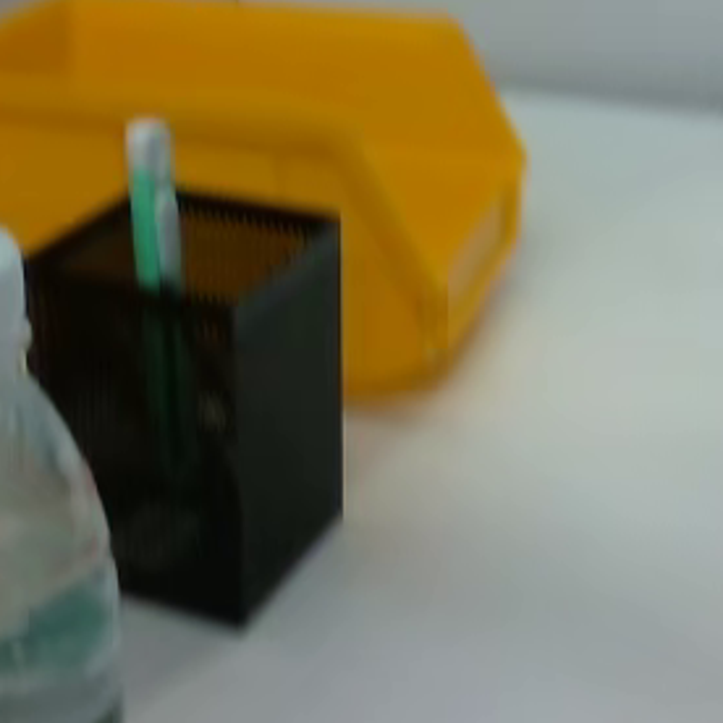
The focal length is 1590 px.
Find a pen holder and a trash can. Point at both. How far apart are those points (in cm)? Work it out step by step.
Pen holder: at (203, 391), depth: about 44.1 cm
Trash can: at (307, 116), depth: about 54.5 cm
Offset across the image: about 8.7 cm
Depth offset = 54.5 - 44.1 = 10.4 cm
Total distance = sqrt(offset across the image^2 + depth offset^2) = sqrt(8.7^2 + 10.4^2) = 13.6 cm
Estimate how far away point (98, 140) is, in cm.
58.5
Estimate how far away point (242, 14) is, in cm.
68.3
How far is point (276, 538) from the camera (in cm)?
47.6
